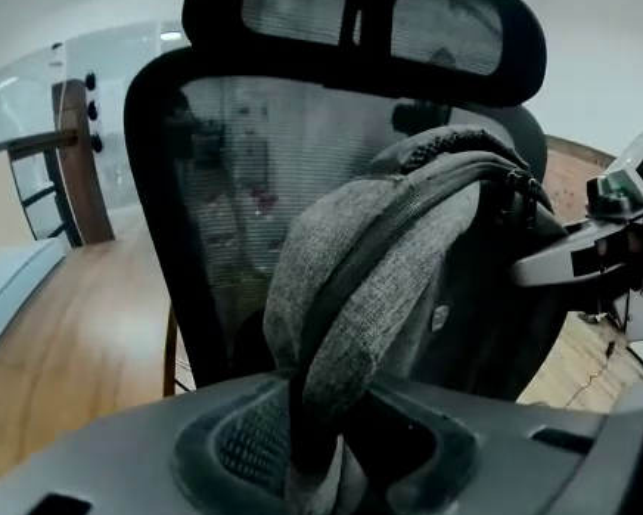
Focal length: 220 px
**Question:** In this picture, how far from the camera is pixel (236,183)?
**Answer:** About 8.5 in

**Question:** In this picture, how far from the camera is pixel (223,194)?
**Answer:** About 8.6 in

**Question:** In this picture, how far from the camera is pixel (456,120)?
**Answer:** About 8.6 in

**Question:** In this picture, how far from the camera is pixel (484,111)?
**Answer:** About 8.2 in

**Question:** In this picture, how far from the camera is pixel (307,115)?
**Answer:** About 8.3 in

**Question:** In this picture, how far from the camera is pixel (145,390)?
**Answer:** About 5.9 in

